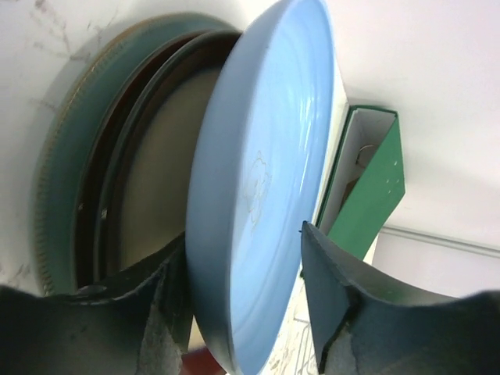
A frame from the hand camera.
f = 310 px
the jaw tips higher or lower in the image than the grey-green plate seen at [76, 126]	Lower.
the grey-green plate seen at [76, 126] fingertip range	9.0 cm.
